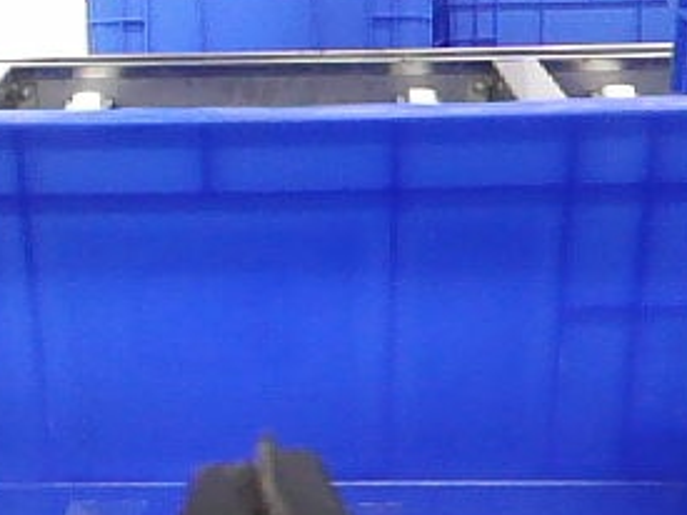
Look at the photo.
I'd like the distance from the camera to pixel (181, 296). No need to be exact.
About 47 cm.
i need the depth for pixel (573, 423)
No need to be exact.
About 50 cm.
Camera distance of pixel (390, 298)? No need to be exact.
About 48 cm.
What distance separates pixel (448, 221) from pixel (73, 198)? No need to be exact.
About 14 cm.
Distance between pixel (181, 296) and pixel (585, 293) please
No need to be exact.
About 15 cm.
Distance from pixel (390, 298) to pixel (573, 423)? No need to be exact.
About 9 cm.
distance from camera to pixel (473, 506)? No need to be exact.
About 50 cm.
